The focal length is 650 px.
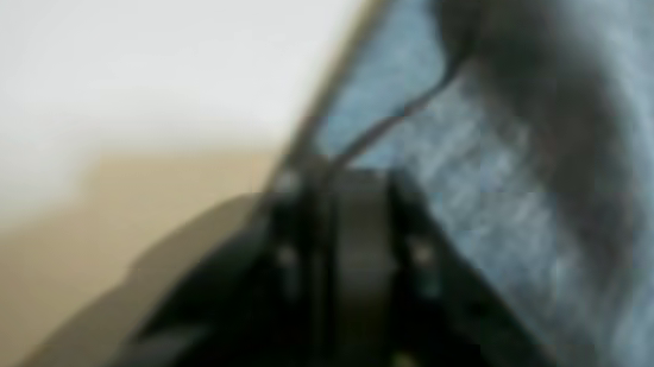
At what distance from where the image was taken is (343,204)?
0.103 meters

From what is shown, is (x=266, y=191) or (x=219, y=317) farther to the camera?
(x=266, y=191)

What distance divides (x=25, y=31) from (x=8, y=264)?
1.69 inches

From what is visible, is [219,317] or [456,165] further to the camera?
[456,165]

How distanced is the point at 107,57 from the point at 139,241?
1.39 inches

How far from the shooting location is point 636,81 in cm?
15.3

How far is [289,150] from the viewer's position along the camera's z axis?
128 millimetres

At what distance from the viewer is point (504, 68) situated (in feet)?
0.480

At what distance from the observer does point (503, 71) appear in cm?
14.6

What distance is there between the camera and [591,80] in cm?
14.5

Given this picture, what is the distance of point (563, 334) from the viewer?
12.9cm

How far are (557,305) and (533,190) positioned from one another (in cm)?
2.5

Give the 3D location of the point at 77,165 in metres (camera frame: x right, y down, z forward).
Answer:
(-0.044, -0.003, 0.117)

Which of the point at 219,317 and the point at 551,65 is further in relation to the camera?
the point at 551,65

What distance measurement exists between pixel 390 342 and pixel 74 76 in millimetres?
75

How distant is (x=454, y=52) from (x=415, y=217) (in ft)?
0.186

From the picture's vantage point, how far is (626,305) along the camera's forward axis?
0.131m

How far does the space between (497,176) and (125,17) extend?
3.21 inches

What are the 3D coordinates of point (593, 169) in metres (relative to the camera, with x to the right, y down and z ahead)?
(0.058, -0.003, 0.140)

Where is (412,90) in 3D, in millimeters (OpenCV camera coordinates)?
(18, -19, 141)

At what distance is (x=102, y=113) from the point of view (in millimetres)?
120
